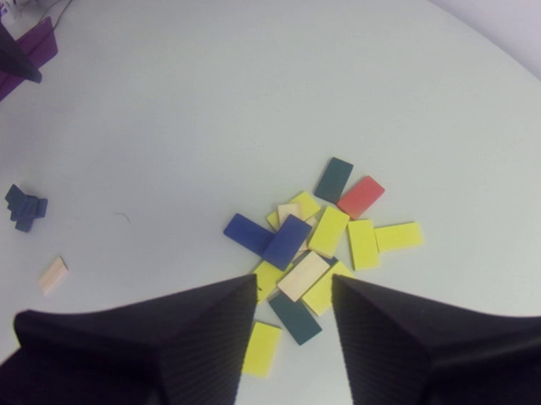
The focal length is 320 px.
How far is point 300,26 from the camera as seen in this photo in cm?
38.8

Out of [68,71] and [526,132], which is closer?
[526,132]

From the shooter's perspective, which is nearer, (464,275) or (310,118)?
(464,275)

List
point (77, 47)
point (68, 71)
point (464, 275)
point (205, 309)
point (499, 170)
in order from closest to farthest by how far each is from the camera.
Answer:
1. point (205, 309)
2. point (464, 275)
3. point (499, 170)
4. point (68, 71)
5. point (77, 47)

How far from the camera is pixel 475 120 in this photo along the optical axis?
30.4cm

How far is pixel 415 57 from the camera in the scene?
351 millimetres

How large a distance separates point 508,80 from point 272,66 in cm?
32.7

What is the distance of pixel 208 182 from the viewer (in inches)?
11.54

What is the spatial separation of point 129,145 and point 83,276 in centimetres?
14.5

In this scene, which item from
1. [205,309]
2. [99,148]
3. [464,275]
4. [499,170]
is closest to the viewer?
[205,309]

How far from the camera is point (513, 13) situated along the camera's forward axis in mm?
317

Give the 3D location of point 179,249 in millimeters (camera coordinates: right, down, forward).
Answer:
(-78, 41, 268)

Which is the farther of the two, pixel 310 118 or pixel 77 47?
pixel 77 47

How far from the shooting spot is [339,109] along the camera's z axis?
0.32 meters

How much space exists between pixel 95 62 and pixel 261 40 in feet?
0.84

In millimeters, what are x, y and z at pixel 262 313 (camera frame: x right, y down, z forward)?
(-7, 86, 240)

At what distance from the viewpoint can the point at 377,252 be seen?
9.78 inches

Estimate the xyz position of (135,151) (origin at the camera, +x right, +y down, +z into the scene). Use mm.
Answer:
(-144, -53, 317)

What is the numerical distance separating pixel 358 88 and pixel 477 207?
18.0 centimetres

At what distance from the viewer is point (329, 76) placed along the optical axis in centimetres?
34.1

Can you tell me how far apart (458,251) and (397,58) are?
0.25 metres

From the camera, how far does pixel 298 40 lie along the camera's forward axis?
374 mm

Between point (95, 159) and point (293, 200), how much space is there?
22.5 cm
